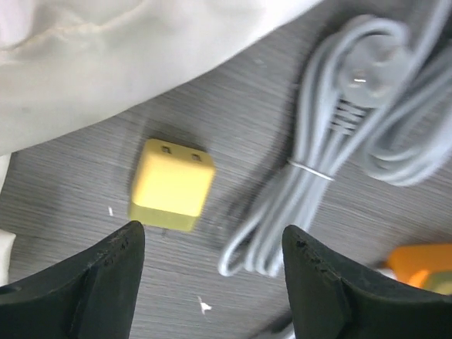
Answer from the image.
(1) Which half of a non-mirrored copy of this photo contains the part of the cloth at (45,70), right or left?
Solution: left
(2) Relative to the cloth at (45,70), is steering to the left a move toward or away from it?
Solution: toward
